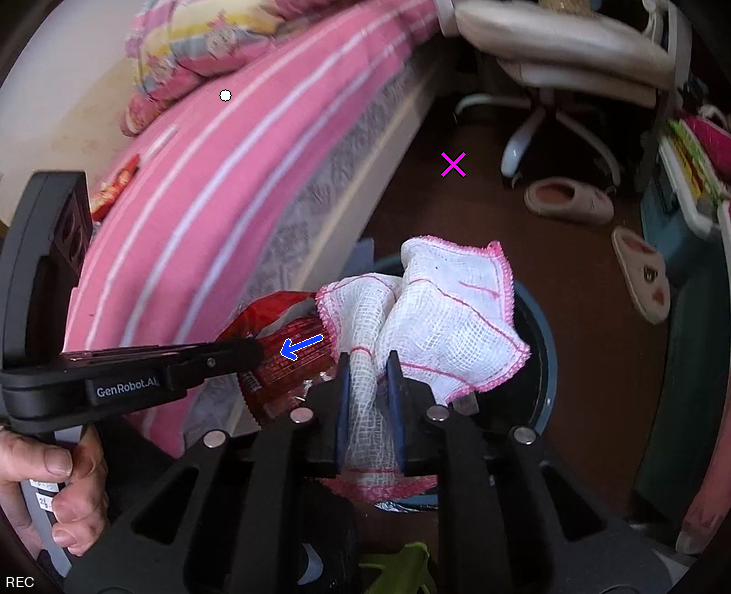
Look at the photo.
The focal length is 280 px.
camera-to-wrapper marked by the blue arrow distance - 16 centimeters
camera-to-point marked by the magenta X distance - 75 centimeters
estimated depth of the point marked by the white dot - 32 centimeters
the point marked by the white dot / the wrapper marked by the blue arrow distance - 41 centimeters
